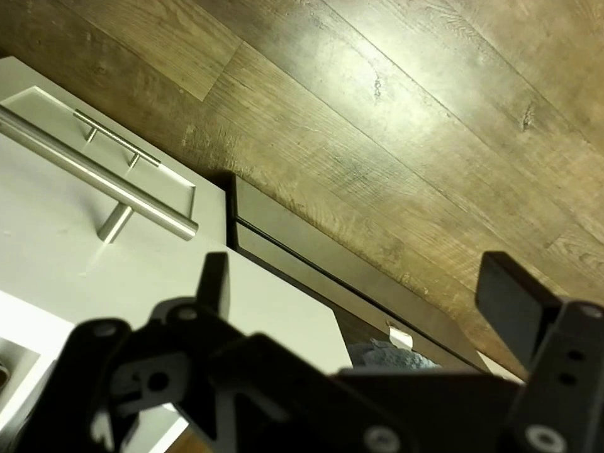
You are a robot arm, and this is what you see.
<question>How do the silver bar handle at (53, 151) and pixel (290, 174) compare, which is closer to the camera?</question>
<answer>The silver bar handle at (53, 151)</answer>
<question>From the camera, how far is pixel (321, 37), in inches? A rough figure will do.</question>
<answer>38 inches</answer>
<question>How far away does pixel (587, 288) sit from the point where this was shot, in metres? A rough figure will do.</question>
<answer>1.39 metres</answer>
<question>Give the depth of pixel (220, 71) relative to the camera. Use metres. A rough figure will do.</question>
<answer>0.97 metres</answer>
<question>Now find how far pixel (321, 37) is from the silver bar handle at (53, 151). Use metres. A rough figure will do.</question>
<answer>0.85 metres</answer>
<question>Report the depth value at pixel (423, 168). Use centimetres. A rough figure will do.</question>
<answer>114 centimetres</answer>
